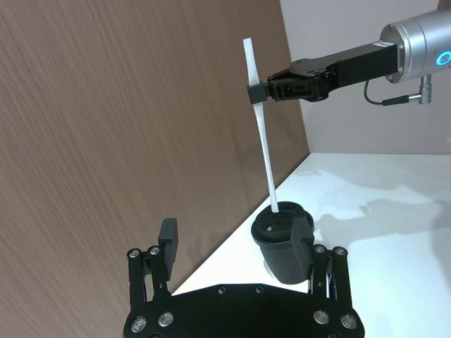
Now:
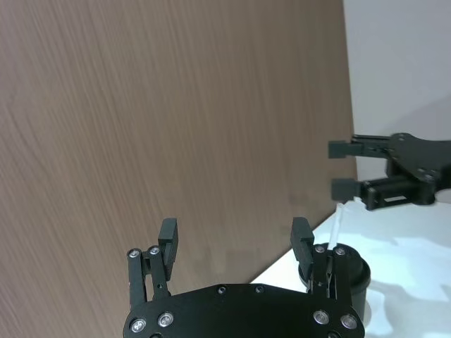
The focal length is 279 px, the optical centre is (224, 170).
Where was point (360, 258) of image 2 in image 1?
[303, 211]
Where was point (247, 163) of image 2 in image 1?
[194, 139]
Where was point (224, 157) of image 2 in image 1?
[169, 135]
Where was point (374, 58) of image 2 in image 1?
[307, 23]
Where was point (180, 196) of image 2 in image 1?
[129, 178]
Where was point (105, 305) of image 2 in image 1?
[66, 295]
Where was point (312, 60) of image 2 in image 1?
[247, 30]
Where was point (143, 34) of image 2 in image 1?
[59, 15]
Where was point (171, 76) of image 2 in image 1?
[99, 58]
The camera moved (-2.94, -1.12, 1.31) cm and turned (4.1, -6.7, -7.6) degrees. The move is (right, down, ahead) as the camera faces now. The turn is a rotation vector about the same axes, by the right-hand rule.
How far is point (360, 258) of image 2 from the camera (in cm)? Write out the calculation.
Match in image 1: (303, 211)
Lens distortion: small
With the camera's turn undone = (303, 211) rotated by (-4.1, 6.7, 7.6) degrees = (333, 247)
Parallax in x = 333 - 360 = -27 px
Pixels from centre = 333 - 224 = 109 px
Depth = (focal length * move right - pixels from centre * move ahead) / parallax = (279 * (-2.94) - 109 * 1.31) / (-27) = (-820.26 - 142.79) / (-27) = -963.05 / (-27) = 35.7 cm
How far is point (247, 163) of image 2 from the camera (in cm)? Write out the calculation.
Match in image 1: (194, 139)
Lens distortion: small
With the camera's turn undone = (194, 139) rotated by (-4.1, 6.7, 7.6) degrees = (230, 158)
Parallax in x = 230 - 247 = -17 px
Pixels from centre = 230 - 224 = 6 px
Depth = (focal length * move right - pixels from centre * move ahead) / parallax = (279 * (-2.94) - 6 * 1.31) / (-17) = (-820.26 - 7.86) / (-17) = -828.12 / (-17) = 48.7 cm
